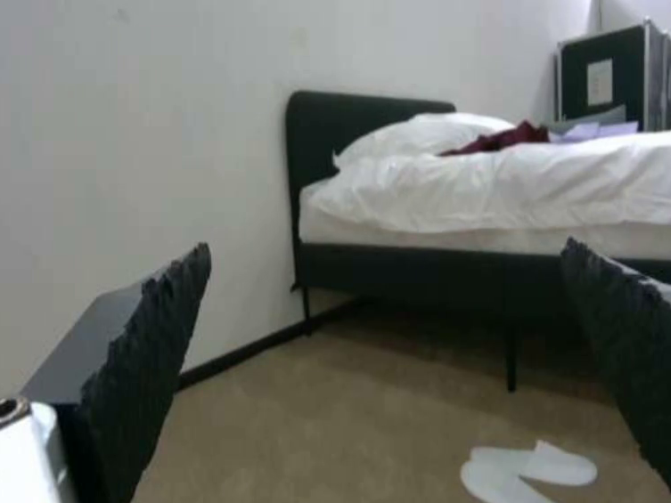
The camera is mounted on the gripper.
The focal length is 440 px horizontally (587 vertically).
- Estimate how far from the lens the point at (207, 48) is. [m] Return JSON.
- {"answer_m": 1.69}
- Estimate how far from the lens the point at (28, 70) is. [m] Return JSON.
- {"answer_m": 1.30}
- Estimate how far from the lens the point at (102, 210) is. [m] Return JSON.
- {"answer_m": 1.44}
- Estimate how far from the lens the point at (330, 141) is. [m] Return JSON.
- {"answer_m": 2.07}
- Estimate how far from the lens the point at (53, 232) is. [m] Return JSON.
- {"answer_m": 1.35}
- Estimate how far from the lens the point at (265, 153) is. [m] Return JSON.
- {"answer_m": 1.88}
